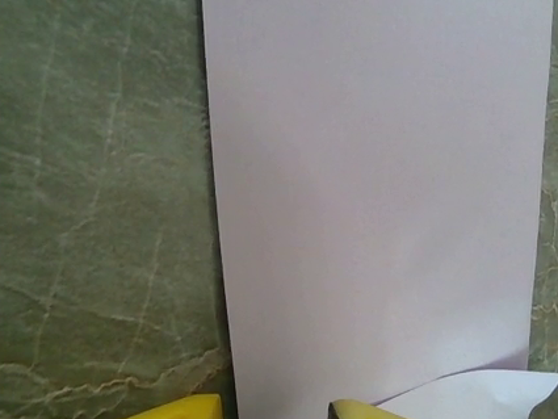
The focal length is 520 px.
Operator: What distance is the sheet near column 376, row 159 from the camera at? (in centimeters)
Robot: 11.0 cm
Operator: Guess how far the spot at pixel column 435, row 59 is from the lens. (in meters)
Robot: 0.118 m
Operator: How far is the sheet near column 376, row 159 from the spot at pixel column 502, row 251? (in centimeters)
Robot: 5.7 cm
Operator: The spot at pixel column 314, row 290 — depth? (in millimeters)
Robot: 103 mm
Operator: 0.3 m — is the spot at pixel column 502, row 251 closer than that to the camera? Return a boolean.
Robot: true
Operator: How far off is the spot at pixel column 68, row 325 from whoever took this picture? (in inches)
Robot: 3.0 in
